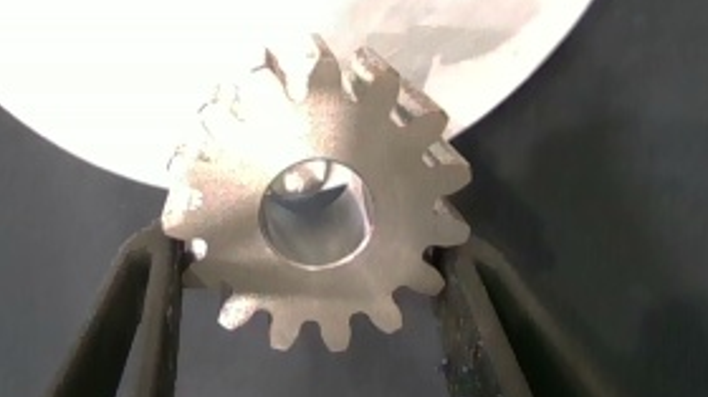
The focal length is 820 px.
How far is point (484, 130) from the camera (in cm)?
16.2
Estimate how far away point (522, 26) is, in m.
0.148
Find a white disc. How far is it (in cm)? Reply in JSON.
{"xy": [94, 24], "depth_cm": 15.4}
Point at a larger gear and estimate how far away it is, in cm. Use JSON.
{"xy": [324, 150], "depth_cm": 10.7}
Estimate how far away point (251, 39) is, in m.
0.153
